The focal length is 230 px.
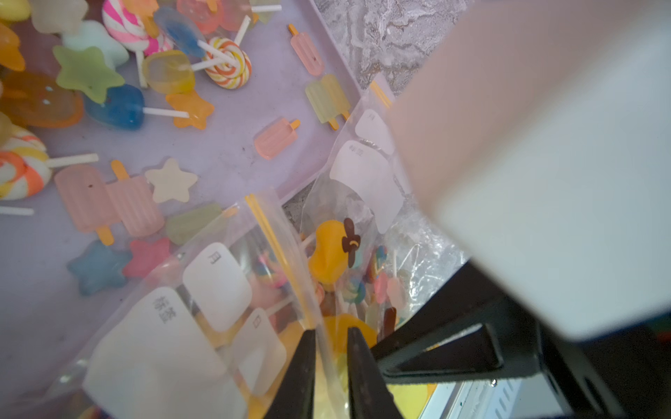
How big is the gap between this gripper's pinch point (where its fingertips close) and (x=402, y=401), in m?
0.078

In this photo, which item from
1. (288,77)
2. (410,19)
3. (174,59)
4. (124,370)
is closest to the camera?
(124,370)

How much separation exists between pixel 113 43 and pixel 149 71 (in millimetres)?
15

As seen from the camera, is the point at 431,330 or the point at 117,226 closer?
the point at 431,330

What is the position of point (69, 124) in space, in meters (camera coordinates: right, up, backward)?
(-0.116, 0.034, -0.103)

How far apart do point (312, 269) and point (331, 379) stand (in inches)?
1.71

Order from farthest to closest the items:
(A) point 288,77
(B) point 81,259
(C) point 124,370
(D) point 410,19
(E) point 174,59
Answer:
(D) point 410,19
(A) point 288,77
(E) point 174,59
(B) point 81,259
(C) point 124,370

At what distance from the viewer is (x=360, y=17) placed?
0.207 m

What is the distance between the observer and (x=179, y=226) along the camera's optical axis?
0.399ft

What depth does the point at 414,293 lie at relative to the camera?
0.622 feet

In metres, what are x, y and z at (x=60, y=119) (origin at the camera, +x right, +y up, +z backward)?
(-0.116, 0.034, -0.100)

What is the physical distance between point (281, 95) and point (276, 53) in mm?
28

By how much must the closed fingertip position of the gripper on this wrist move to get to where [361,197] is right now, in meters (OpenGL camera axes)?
(0.015, 0.055, -0.033)

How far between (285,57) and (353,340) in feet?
0.549

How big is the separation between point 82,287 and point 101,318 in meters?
0.015

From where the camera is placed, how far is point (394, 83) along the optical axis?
0.219 metres

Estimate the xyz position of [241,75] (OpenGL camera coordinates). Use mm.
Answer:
(-55, 74, -142)

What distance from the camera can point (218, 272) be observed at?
87 mm

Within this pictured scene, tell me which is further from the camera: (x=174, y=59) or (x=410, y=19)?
(x=410, y=19)

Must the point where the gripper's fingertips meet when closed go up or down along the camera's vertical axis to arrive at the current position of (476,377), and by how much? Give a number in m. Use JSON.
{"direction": "down", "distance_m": 0.022}

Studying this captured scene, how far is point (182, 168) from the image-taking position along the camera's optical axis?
4.97 inches

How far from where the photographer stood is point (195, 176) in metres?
0.126

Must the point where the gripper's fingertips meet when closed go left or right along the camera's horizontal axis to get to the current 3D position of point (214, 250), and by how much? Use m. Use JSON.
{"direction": "left", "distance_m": 0.045}

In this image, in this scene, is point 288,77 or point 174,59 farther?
point 288,77

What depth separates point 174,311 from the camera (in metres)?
0.081

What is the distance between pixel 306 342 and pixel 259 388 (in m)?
0.023

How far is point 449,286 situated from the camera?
0.297 feet
